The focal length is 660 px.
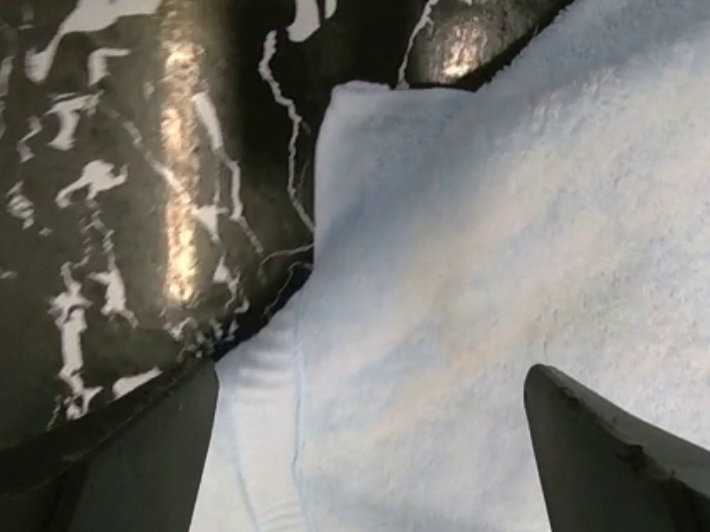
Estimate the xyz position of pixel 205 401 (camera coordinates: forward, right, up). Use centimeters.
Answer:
(14.4, -3.3, -3.0)

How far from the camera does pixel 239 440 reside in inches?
9.91

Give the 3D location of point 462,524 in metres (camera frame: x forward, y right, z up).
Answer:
(0.274, 0.046, -0.111)

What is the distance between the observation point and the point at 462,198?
0.215 m

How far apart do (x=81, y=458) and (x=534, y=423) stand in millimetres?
95

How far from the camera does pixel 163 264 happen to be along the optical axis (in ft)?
0.706

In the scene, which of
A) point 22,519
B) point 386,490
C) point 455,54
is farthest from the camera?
point 386,490

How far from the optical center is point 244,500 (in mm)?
262

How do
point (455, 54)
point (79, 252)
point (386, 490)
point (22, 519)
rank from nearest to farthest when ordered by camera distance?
1. point (22, 519)
2. point (455, 54)
3. point (79, 252)
4. point (386, 490)

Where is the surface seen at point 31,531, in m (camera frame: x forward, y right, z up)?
(0.071, -0.035, -0.029)

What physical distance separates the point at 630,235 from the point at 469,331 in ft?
0.213

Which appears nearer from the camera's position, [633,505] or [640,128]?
[633,505]

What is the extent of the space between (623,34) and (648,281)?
0.085 meters

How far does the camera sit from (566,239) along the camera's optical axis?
0.221 meters

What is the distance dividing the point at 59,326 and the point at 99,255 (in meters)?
0.031

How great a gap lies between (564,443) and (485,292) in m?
0.114

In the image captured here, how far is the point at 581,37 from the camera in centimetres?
19.2

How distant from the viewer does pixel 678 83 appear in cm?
19.8

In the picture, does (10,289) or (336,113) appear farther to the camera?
(10,289)

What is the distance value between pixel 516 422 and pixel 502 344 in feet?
0.122

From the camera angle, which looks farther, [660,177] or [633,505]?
[660,177]

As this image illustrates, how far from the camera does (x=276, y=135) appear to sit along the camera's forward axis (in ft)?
0.652

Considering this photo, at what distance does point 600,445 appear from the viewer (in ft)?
0.330
